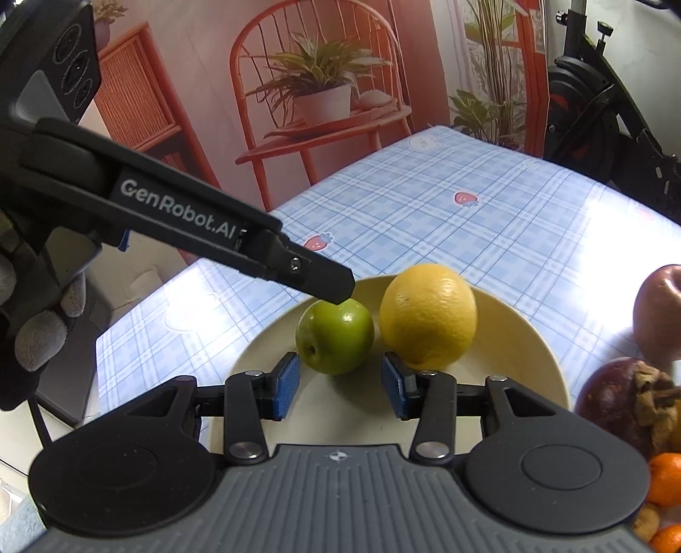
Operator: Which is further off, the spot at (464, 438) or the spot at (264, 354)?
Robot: the spot at (264, 354)
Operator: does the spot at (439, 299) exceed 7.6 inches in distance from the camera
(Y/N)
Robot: N
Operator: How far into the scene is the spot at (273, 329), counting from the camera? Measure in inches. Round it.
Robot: 8 inches
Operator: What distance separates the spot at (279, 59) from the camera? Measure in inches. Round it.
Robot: 22 inches
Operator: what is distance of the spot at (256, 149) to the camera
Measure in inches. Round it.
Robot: 27 inches
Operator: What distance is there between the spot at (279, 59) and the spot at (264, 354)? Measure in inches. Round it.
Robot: 26 inches
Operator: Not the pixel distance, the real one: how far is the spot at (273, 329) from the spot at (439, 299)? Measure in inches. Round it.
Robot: 4 inches
